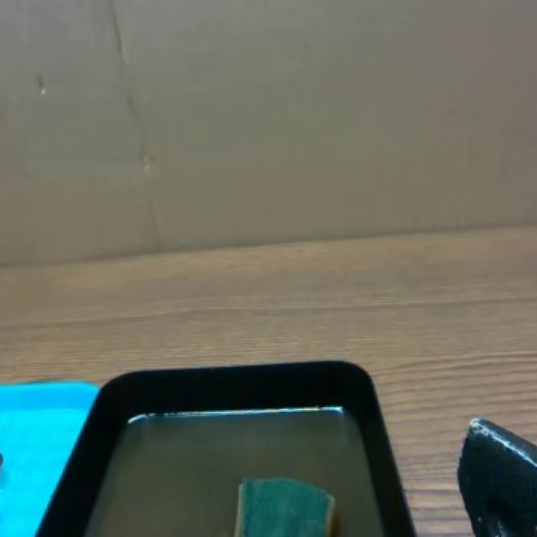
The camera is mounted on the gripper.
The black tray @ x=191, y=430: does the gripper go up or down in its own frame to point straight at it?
down
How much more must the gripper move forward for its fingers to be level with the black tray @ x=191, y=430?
7.6 inches
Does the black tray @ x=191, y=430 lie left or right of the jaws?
left
